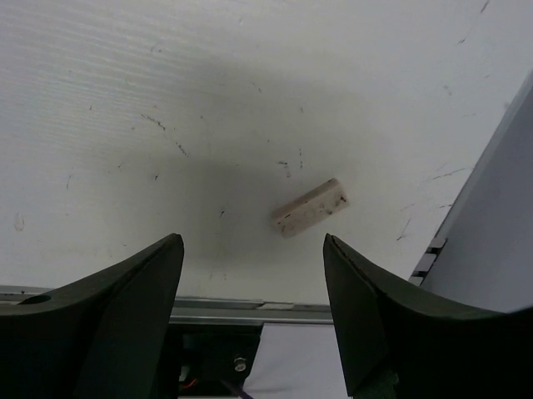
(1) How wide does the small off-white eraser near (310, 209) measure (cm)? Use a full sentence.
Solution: The breadth of the small off-white eraser near (310, 209) is about 2.2 centimetres.
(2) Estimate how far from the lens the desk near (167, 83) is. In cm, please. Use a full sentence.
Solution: Looking through the camera, the desk near (167, 83) is about 18.2 centimetres away.
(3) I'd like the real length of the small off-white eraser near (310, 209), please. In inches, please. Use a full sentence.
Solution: The true length of the small off-white eraser near (310, 209), not its pixel size, is 2.1 inches.
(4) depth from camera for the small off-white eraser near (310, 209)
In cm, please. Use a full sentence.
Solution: From where the picture was taken, the small off-white eraser near (310, 209) is about 22.8 centimetres away.
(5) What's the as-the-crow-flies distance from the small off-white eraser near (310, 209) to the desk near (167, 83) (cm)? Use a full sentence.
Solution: Between the small off-white eraser near (310, 209) and the desk near (167, 83), the distance is 12.1 centimetres.
